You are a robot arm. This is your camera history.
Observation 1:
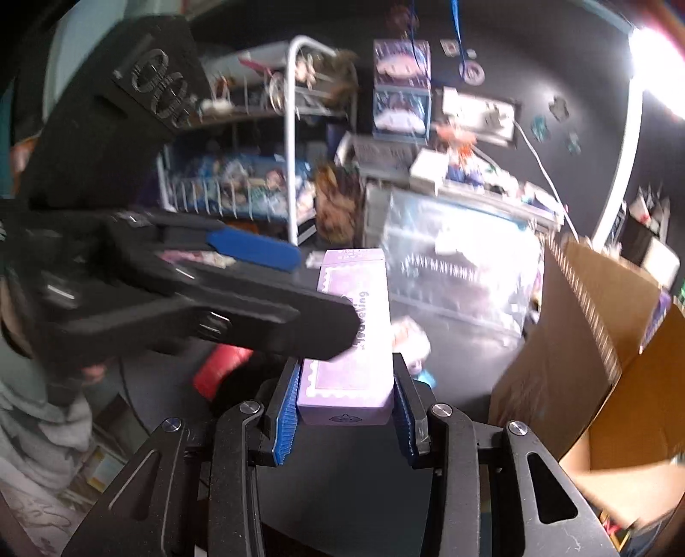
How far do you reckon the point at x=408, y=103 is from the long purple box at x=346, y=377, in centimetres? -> In the real scene, the point at x=408, y=103 and the long purple box at x=346, y=377 are separated by 39.5 cm, point to point.
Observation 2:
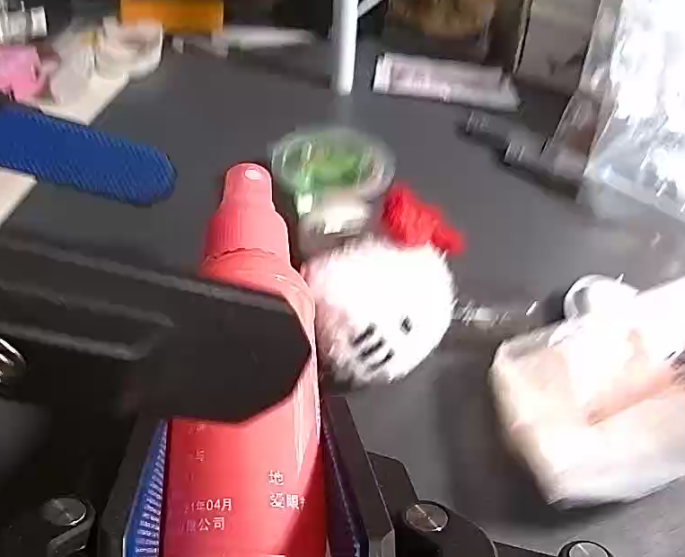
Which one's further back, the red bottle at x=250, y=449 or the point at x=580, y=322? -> Ranking the red bottle at x=250, y=449 and the point at x=580, y=322 by depth, the farther comes out as the point at x=580, y=322.
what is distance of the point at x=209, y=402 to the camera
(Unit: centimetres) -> The depth of the point at x=209, y=402 is 6.8 cm.
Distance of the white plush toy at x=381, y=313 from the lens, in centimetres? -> Looking through the camera, the white plush toy at x=381, y=313 is about 15.2 cm away.
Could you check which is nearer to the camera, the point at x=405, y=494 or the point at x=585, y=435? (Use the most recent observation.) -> In the comparison between the point at x=405, y=494 and the point at x=585, y=435, the closer to the camera is the point at x=405, y=494.
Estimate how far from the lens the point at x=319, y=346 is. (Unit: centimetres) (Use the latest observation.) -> The camera sees the point at x=319, y=346 at a depth of 15.0 cm.
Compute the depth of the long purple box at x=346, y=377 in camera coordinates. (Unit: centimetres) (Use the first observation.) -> The z-distance from the camera to the long purple box at x=346, y=377 is 9.5 cm.
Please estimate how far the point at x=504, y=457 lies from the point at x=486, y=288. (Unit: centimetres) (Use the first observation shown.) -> The point at x=504, y=457 and the point at x=486, y=288 are 29.2 cm apart.
